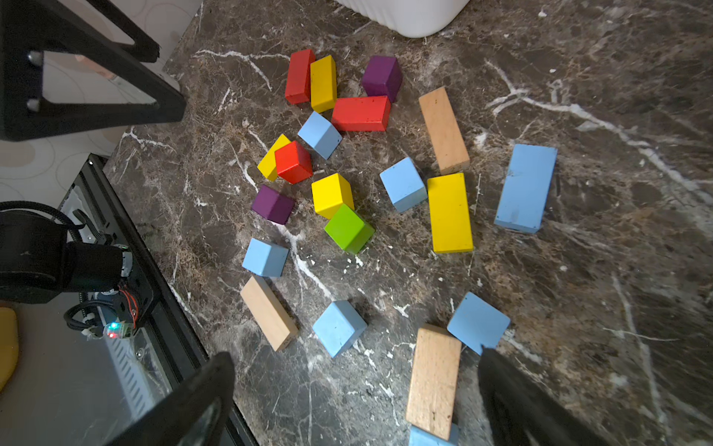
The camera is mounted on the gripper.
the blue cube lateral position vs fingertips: 0.6 inches to the left
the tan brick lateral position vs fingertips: 2.1 inches to the right
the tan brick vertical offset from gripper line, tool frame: 3.2 inches down
